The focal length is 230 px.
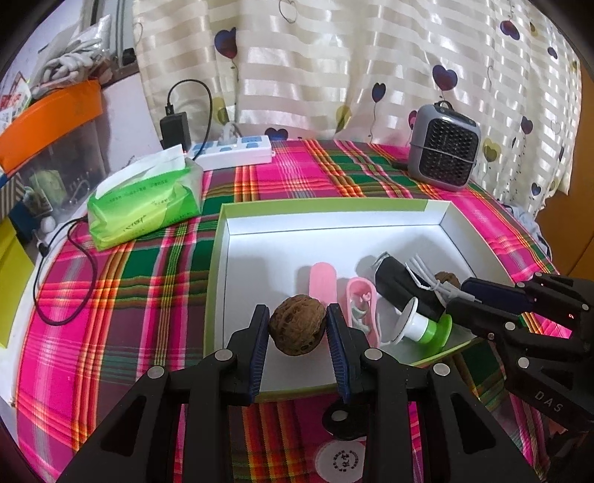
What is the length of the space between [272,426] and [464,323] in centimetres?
13.0

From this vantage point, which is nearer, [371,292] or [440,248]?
[371,292]

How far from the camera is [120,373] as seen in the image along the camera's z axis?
107 mm

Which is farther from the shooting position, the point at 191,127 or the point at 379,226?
the point at 191,127

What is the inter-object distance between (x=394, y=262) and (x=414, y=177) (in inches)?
9.39

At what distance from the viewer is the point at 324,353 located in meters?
0.133

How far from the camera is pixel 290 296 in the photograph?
0.163m

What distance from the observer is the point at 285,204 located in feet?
0.622

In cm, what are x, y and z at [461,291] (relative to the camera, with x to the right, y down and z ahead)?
(10.9, 2.6, 12.1)

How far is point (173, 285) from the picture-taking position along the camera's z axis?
16.4 cm

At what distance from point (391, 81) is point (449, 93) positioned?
172mm

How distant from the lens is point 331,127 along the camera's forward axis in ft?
1.359

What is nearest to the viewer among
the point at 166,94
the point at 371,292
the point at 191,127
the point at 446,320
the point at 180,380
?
the point at 180,380

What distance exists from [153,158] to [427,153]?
36.6 cm

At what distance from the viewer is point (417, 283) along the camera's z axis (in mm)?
141

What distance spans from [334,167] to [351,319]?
261mm

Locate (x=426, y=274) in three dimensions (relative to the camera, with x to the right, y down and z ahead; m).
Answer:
(0.093, 0.016, 0.145)

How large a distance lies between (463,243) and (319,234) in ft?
0.518

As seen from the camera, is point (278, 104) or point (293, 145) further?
point (293, 145)

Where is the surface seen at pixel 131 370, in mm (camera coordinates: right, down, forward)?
(-114, 82, 111)

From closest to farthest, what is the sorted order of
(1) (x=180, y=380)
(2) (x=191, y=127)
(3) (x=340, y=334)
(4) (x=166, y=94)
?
(1) (x=180, y=380)
(3) (x=340, y=334)
(4) (x=166, y=94)
(2) (x=191, y=127)

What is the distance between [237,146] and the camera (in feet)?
1.053

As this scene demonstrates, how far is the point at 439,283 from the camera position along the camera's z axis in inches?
5.30
